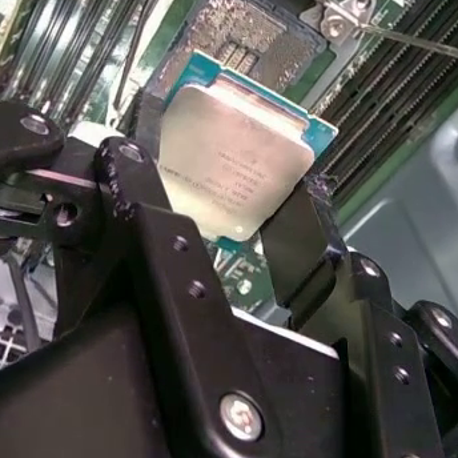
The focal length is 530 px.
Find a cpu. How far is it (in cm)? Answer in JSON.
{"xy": [232, 156], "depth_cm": 14.4}
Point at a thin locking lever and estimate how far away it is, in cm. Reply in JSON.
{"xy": [430, 44], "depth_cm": 15.7}
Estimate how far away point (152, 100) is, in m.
0.14
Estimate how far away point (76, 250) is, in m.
0.11
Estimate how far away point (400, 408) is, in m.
0.08
